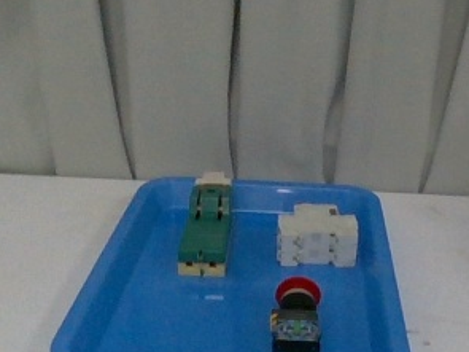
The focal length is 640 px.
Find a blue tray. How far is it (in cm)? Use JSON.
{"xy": [135, 332], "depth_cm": 51.9}
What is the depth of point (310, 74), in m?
0.664
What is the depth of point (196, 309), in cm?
54.7
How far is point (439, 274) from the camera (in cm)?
60.9
